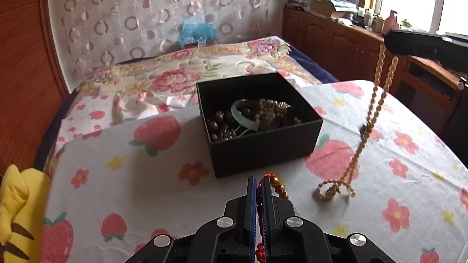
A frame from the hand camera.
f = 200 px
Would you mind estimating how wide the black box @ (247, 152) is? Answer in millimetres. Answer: 137 millimetres
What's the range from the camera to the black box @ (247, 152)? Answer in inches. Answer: 8.2 inches
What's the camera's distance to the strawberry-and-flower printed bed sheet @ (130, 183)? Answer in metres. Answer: 0.204 metres
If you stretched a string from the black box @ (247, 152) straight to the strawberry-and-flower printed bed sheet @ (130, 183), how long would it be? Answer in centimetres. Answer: 14.9 centimetres
